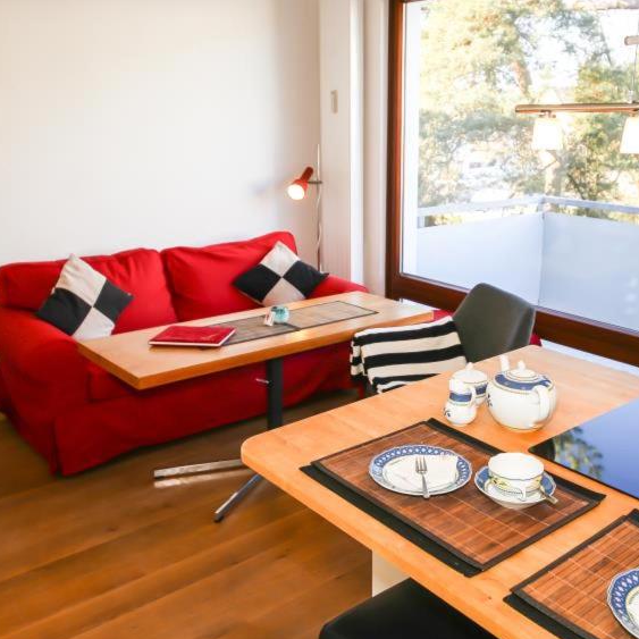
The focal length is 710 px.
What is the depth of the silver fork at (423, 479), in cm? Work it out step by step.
Endpoints: (419, 455), (424, 497)
True span ≈ 9.8 cm
Span in pixels = √((424 − 419)² + (497 − 455)²) = 42 px
Distance from the camera = focal length × true span / span in pixels = 710 × 9.8 / 42 = 165.7 cm
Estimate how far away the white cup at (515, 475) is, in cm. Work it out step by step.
Endpoints: (487, 471), (544, 471)
True span ≈ 12.1 cm
Span in pixels = 544 − 487 = 57 px
Distance from the camera = focal length × true span / span in pixels = 710 × 12.1 / 57 = 150.7 cm
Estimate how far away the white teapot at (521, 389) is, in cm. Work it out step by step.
Endpoints: (520, 360), (520, 431)
True span ≈ 18.3 cm
Span in pixels = 431 − 360 = 71 px
Distance from the camera = focal length × true span / span in pixels = 710 × 18.3 / 71 = 183.0 cm
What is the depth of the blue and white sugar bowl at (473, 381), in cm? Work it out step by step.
Endpoints: (454, 373), (485, 401)
True span ≈ 11.6 cm
Span in pixels = √((485 − 454)² + (401 − 373)²) = 42 px
Distance from the camera = focal length × true span / span in pixels = 710 × 11.6 / 42 = 196.1 cm
